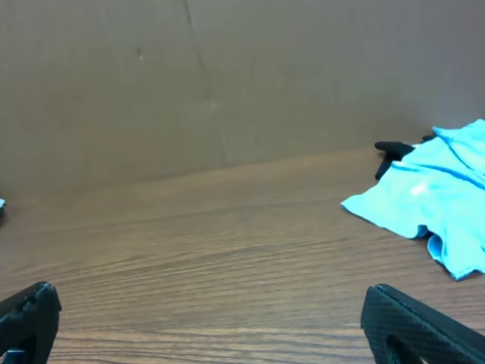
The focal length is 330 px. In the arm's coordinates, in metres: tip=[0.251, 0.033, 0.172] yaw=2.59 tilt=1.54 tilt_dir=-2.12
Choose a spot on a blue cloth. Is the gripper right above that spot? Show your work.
Blue cloth: pixel (457, 192)
Going straight down, the gripper lands: below the image
Gap right in the image: about 0.255 m
Gap up in the image: about 0.266 m
Image right, in the arm's axes = (cos(yaw), sin(yaw)) = (cos(2.59), sin(2.59)) = (-0.852, 0.524)
Image up, in the arm's axes = (-sin(yaw), cos(yaw)) = (-0.524, -0.852)
Move = gap right * image right + gap up * image up = 0.255 * (-0.852, 0.524) + 0.266 * (-0.524, -0.852) = (-0.357, -0.093) m
Target = tip + move = (0.251, 0.033) + (-0.357, -0.093) = (-0.106, -0.060) m
Length of the move = sqrt((-0.357)^2 + (-0.093)^2) = 0.369 m
Lined up (within 0.02 m)? 0.369 >= 0.02, so no
